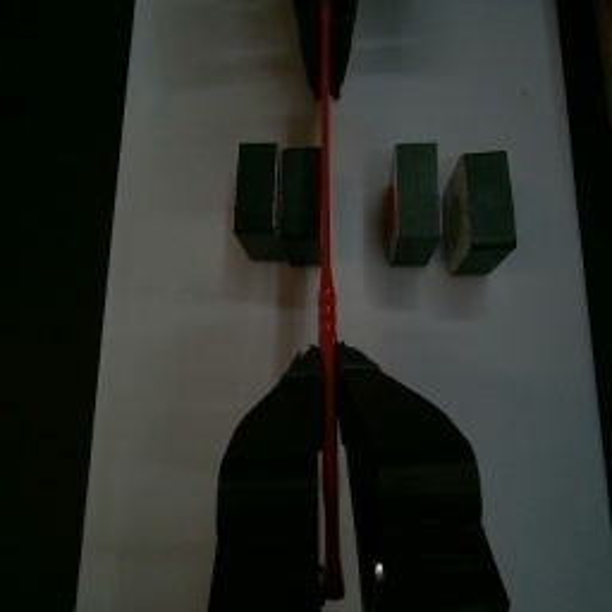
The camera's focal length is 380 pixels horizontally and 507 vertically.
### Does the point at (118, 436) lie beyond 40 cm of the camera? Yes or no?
no

